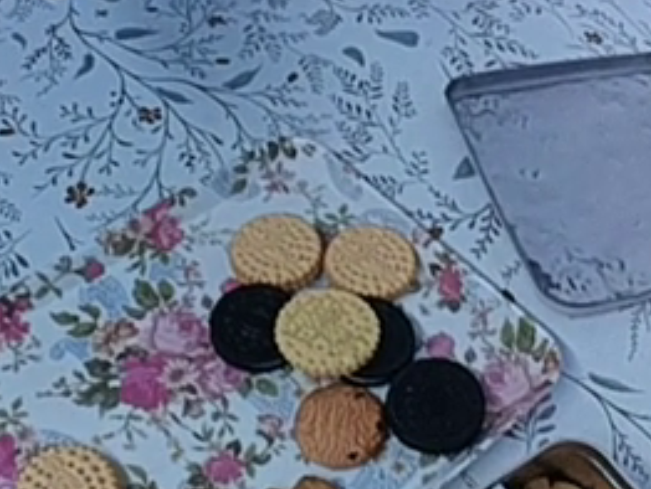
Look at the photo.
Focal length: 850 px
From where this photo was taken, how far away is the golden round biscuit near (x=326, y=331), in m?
0.384m.
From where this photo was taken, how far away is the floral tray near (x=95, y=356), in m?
0.393m.
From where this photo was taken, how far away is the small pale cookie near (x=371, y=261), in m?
0.428m.
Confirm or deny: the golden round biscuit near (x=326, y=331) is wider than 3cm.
Yes.
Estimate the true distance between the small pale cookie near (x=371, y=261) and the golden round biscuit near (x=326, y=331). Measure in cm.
5.6cm.
